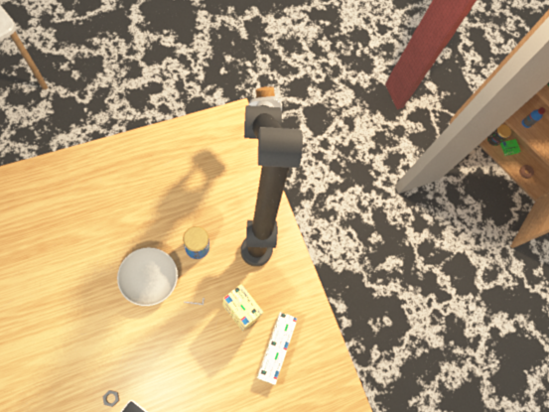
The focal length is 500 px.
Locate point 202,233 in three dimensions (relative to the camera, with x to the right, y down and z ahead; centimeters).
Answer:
(-20.6, 7.9, 143.1)

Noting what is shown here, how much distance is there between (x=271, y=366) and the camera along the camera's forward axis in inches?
55.11

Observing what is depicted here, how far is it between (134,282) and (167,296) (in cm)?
11.8

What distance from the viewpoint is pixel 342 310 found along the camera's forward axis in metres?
2.31

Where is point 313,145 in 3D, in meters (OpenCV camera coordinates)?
(0.197, -0.308, 2.568)

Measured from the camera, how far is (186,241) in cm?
141.9

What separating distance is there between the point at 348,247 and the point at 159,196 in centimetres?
112.9

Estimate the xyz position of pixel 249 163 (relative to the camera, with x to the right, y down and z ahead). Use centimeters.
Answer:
(-8.0, -13.8, 163.6)

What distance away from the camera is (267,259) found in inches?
59.25

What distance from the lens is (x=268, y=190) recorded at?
1.08 metres

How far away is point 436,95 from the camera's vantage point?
2.74 m

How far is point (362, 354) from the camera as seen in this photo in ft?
7.40

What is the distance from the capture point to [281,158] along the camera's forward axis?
3.127 feet

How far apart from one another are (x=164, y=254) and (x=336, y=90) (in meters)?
1.57

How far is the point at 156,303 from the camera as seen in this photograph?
4.655ft

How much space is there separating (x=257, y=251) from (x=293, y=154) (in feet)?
1.76

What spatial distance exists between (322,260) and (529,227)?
1022 millimetres
